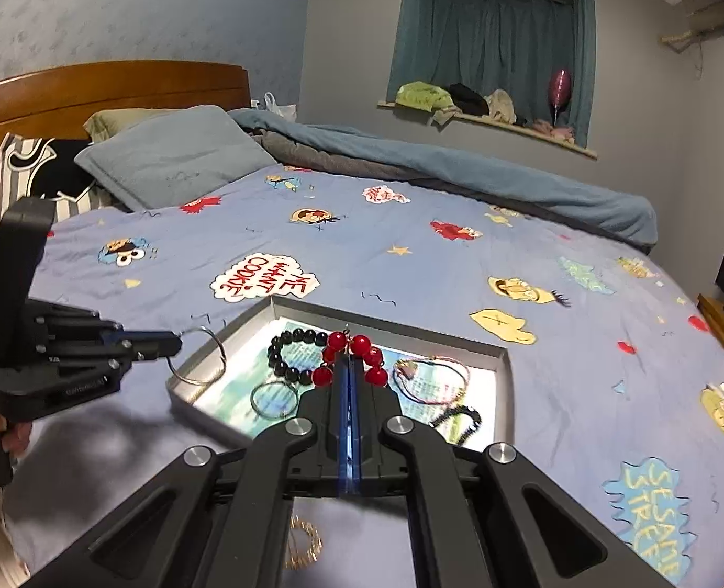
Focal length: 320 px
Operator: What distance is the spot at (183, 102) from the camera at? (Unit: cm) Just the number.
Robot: 114.2
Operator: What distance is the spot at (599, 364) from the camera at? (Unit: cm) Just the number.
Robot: 34.7
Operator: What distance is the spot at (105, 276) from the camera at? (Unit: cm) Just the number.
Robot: 42.6
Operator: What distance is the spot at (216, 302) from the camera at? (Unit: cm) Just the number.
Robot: 41.6
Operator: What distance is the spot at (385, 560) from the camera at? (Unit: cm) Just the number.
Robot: 16.3
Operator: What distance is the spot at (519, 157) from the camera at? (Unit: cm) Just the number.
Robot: 189.1
